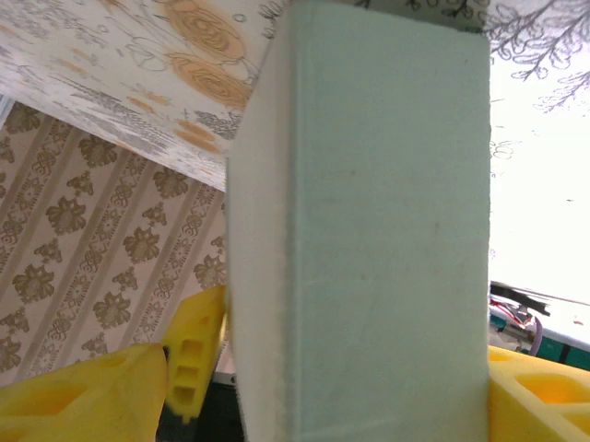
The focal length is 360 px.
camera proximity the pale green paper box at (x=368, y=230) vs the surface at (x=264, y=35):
The pale green paper box at (x=368, y=230)
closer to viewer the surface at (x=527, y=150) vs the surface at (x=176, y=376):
The surface at (x=527, y=150)
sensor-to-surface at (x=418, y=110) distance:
65 millimetres
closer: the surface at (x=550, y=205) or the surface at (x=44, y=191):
The surface at (x=550, y=205)
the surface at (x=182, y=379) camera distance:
174 millimetres
